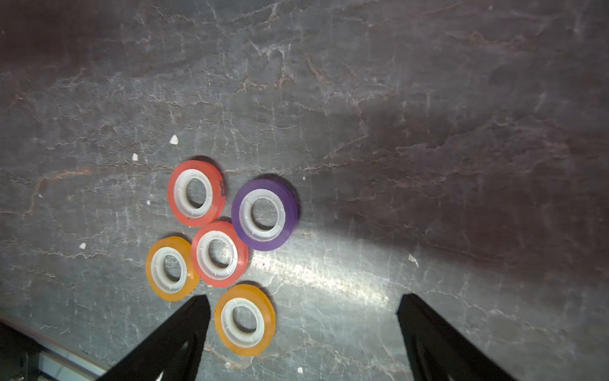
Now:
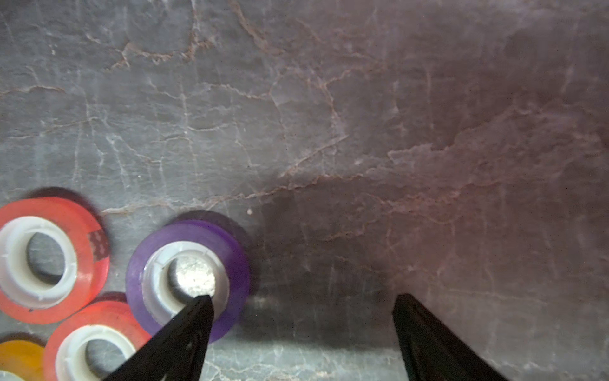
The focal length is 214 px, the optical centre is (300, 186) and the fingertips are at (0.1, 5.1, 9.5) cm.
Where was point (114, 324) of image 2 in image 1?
[226, 232]
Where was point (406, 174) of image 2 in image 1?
[407, 162]
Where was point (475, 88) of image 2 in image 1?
[463, 106]
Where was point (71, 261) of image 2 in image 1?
[209, 195]
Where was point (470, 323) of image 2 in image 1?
[448, 271]
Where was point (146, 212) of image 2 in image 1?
[247, 173]
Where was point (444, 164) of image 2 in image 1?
[436, 157]
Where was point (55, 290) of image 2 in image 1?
[200, 210]
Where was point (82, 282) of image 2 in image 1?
[213, 207]
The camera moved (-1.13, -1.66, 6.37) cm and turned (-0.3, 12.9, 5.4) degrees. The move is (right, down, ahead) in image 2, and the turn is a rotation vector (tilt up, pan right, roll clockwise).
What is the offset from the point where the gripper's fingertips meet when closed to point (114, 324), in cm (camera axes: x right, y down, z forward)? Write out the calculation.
In image 1: (226, 232)
Lens distortion: small
Without the rotation = (226, 232) rotated by (0.3, -12.9, -5.4) degrees = (172, 246)
Disparity in y = 246 - 324 = -78 px
Pixels from centre = 246 - 186 = 60 px
Depth = (focal length × move down - pixels from centre × move ahead) / disparity = (214 × (-1.66) - 60 × 6.37) / (-78) = (-355.24 - 382.2) / (-78) = -737.44 / (-78) = 9.5 cm
Right of the camera ≈ -8.2 cm
Down from the camera ≈ 5.7 cm
From the fingertips = (right, down, depth) - fingertips = (-8.2, 5.7, 9.5) - (0.1, 5.1, 9.5) = (-8.3, 0.6, 0.0) cm
Between the fingers? no
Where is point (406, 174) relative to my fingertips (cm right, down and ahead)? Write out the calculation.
In image 1: (407, 162)
Lens distortion: small
Without the rotation = (407, 162) rotated by (0.3, -12.9, -5.4) degrees = (350, 156)
Disparity in x = 350 - 406 = -56 px
Pixels from centre = 350 - 300 = 50 px
Depth = (focal length × move right - pixels from centre × move ahead) / disparity = (214 × (-1.13) - 50 × 6.37) / (-56) = (-241.82 - 318.5) / (-56) = -560.32 / (-56) = 10.0 cm
Right of the camera = (x - centre x) × depth / focal length = (406 - 300) × 10.0 / 214 = 5.0 cm
Down from the camera = (y - centre y) × depth / focal length = (174 - 186) × 10.0 / 214 = -0.6 cm
From the fingertips = (right, down, depth) - fingertips = (5.0, -0.6, 10.0) - (0.1, 5.1, 9.5) = (4.9, -5.7, 0.5) cm
Between the fingers? no
